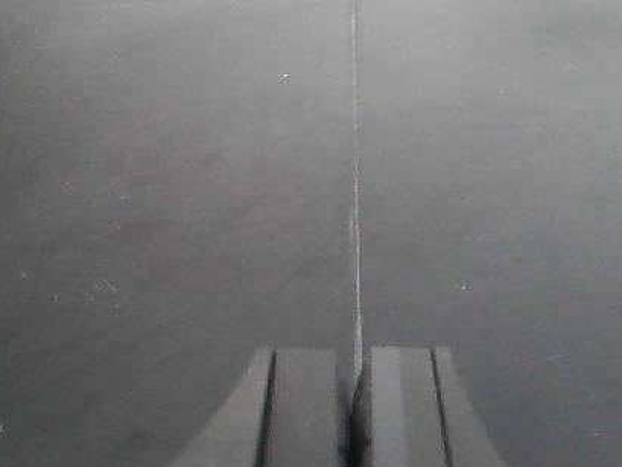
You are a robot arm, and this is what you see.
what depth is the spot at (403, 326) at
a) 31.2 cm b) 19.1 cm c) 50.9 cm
a
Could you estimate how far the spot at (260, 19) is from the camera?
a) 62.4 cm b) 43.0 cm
a
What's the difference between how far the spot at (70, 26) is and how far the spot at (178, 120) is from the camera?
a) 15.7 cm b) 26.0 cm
a
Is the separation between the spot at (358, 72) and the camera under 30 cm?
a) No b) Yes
a
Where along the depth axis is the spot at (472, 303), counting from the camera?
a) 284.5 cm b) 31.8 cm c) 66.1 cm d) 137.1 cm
b
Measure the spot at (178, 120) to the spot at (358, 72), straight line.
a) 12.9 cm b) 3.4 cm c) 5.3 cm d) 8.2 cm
a
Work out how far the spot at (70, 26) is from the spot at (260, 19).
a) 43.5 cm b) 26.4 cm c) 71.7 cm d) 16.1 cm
d
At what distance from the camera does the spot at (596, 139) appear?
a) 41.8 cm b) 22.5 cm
a
